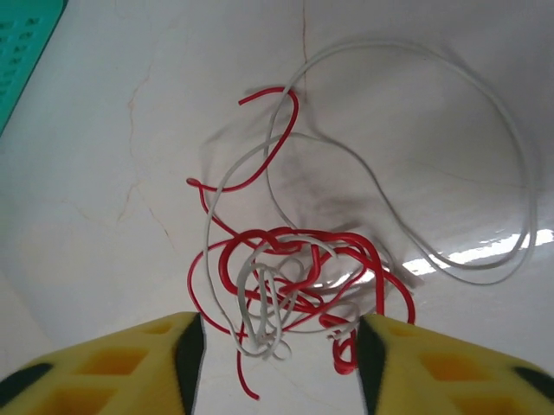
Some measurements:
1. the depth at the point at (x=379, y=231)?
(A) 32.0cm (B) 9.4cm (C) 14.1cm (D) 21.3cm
(C)
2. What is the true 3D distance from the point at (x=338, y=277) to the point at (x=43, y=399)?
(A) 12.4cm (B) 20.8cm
(A)
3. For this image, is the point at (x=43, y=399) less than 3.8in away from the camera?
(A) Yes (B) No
(A)
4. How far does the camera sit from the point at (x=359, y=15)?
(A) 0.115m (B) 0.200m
(A)
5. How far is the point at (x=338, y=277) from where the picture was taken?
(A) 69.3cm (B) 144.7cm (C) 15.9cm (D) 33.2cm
(C)
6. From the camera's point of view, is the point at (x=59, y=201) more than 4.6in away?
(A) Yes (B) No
(A)
